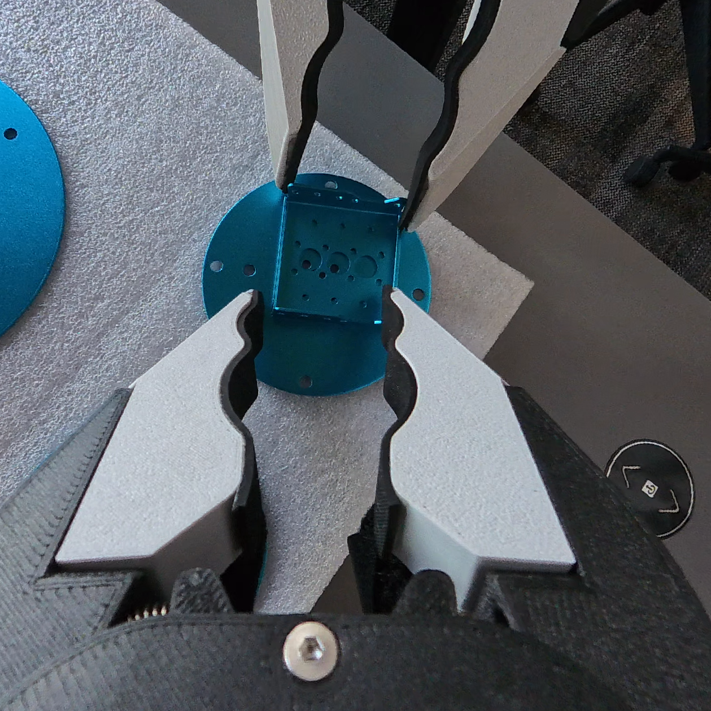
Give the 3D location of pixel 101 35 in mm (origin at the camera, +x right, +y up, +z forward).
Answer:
(-94, 118, 155)

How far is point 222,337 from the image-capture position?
107mm

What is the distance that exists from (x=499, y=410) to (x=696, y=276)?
1.186 metres

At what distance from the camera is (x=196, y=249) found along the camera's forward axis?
0.506 feet

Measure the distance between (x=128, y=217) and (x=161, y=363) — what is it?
0.266 ft

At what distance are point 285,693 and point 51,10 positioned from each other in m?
0.219

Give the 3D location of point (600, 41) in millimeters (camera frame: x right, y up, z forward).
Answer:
(549, 717, 1041)

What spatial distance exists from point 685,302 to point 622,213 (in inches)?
38.49

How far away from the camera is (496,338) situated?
0.167 m

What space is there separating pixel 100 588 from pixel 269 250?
0.387ft

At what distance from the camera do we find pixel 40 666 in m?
0.052

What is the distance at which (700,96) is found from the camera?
0.932m

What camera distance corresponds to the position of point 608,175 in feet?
3.318

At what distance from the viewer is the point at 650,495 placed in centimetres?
17.6

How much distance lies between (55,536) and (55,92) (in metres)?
0.161

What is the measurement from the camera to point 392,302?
0.124 meters

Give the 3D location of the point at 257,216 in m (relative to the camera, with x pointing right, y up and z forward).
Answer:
(-0.036, 0.050, 0.156)

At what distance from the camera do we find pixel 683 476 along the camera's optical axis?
17.9 centimetres
